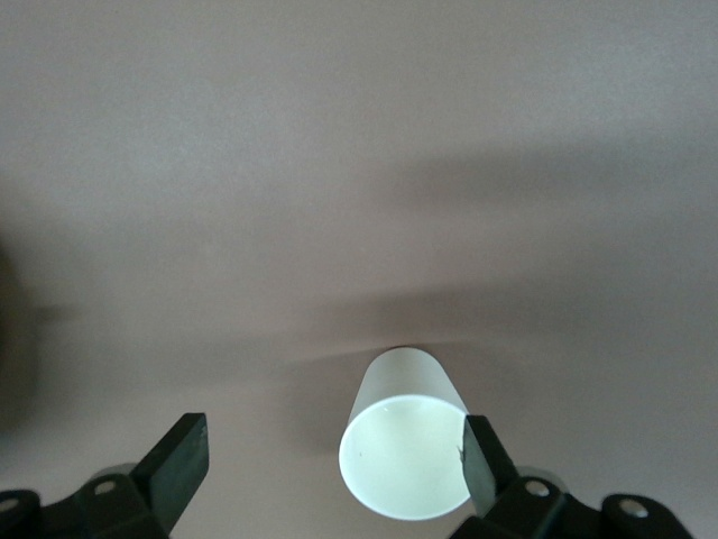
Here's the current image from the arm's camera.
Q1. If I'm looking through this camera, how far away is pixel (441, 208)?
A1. 27.4 centimetres

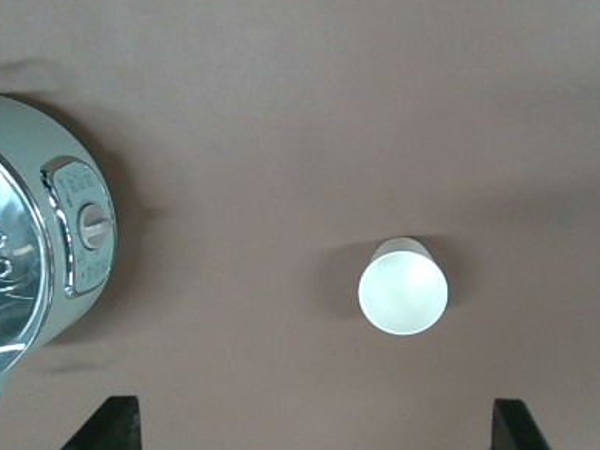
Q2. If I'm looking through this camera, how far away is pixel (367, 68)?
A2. 55.2 centimetres

